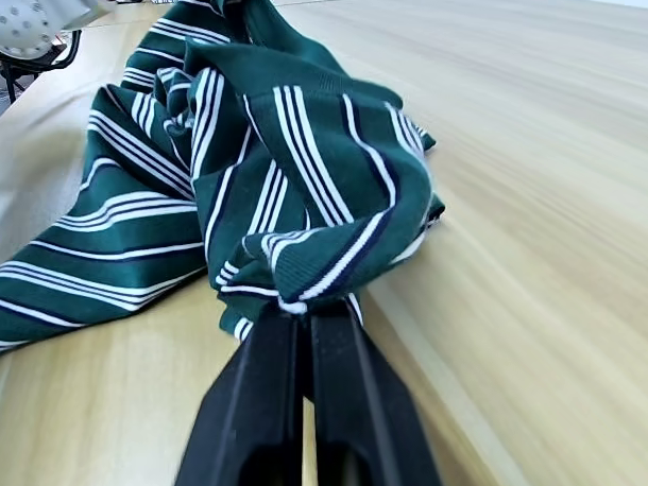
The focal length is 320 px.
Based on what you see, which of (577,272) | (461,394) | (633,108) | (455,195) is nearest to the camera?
(461,394)

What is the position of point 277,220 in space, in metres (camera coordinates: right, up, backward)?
(-0.017, 0.008, -0.121)

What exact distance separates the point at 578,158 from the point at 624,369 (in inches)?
6.23

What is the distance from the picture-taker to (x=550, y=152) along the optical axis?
227 millimetres

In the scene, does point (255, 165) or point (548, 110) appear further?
point (548, 110)

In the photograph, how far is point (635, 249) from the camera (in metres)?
0.154

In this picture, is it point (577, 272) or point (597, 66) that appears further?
point (597, 66)

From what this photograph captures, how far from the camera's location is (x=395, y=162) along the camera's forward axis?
107 millimetres

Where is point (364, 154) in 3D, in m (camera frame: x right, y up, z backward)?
(0.014, 0.029, -0.110)

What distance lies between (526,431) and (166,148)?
0.606ft

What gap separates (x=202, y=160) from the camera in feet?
0.434

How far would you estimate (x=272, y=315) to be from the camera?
7.7cm

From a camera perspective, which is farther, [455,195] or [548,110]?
[548,110]

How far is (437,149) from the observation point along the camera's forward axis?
0.242m

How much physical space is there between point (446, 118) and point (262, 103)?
210mm

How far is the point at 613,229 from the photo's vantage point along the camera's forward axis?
16.6 centimetres

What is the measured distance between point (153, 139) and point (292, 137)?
0.278ft

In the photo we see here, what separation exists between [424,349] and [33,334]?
0.162m

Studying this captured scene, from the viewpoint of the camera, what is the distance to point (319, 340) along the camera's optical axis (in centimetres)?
7.0

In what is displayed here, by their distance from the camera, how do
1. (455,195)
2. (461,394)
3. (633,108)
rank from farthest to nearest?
(633,108) → (455,195) → (461,394)

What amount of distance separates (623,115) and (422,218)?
280 mm

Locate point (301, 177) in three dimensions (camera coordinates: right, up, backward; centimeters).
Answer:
(-0.8, 2.3, -11.4)

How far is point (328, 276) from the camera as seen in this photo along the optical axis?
3.17 inches
